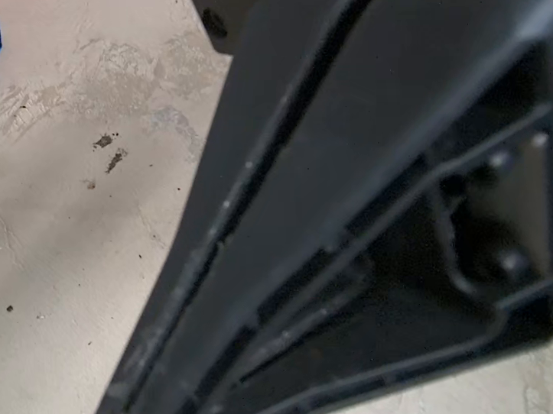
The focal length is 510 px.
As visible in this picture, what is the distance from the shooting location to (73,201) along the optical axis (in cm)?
32.6

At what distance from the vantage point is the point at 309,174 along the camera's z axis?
0.08 metres

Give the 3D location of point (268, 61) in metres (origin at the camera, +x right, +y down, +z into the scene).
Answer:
(-0.002, -0.022, 0.091)

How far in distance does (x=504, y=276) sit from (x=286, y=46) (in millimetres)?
48

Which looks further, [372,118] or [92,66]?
[92,66]

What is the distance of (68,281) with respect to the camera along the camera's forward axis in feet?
0.96

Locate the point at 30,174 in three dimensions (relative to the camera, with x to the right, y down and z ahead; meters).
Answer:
(-0.164, -0.022, 0.325)

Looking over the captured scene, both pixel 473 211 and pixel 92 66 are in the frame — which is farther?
pixel 92 66

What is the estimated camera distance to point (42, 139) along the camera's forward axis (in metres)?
0.34

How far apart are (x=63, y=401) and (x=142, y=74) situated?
0.827ft

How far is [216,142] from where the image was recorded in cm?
9.0

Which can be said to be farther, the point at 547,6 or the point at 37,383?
the point at 37,383

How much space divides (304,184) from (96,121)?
32.5 centimetres

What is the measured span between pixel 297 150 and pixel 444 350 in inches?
1.79

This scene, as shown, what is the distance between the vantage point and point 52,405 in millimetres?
253

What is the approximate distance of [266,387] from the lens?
9.5 cm

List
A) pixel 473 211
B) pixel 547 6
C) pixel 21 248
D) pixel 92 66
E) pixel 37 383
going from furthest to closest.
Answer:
pixel 92 66 → pixel 21 248 → pixel 37 383 → pixel 473 211 → pixel 547 6

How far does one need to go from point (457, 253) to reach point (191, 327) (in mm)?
47

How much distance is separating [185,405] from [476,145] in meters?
0.05

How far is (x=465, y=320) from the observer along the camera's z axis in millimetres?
105

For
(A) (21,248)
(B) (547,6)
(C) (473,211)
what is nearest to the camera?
(B) (547,6)

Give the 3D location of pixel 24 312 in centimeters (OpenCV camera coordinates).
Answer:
(-14.4, 5.9, 27.3)

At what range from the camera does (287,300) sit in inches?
3.19
